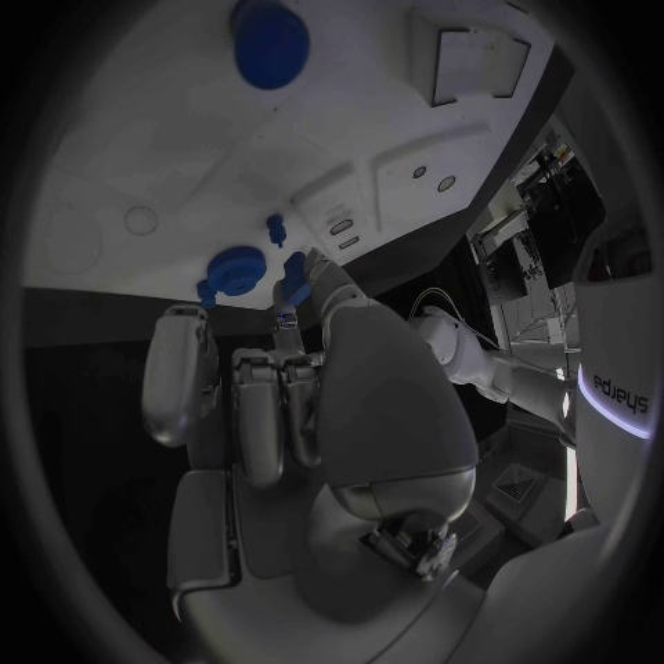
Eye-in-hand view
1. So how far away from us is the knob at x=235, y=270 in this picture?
approximately 16.0 cm
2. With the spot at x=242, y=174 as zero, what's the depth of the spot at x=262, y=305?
approximately 21.5 cm
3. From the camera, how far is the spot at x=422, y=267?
approximately 49.7 cm
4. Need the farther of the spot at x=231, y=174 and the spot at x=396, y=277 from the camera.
the spot at x=396, y=277
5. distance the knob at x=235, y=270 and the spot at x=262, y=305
approximately 14.9 cm
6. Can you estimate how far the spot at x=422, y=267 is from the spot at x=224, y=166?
approximately 54.4 cm
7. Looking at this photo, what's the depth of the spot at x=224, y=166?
approximately 8.0 cm
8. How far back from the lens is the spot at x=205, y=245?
approximately 12.8 cm
